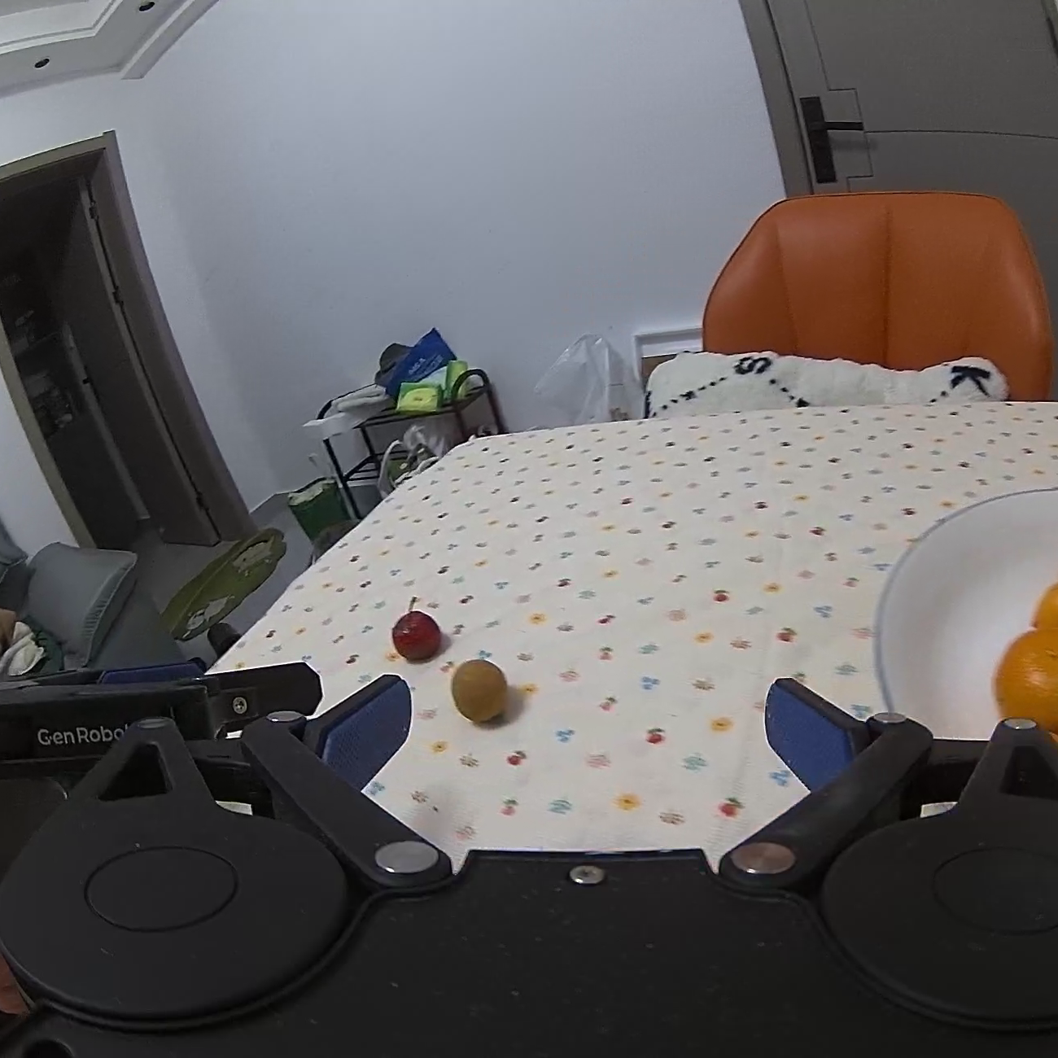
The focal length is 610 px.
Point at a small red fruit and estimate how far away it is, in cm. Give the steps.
Position in the image: (417, 637)
Edge pixels: (400, 619), (434, 656)
Size in the image = sqrt((434 - 400)^2 + (656 - 619)^2) = 50 px
Real size ≈ 2.6 cm
Depth = focal length * real size / size in the image = 610 * 2.6 / 50 = 31.7 cm
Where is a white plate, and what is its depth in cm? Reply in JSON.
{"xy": [964, 589], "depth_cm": 21.7}
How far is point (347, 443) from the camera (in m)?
2.143
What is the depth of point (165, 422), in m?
2.285
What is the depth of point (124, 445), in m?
2.484
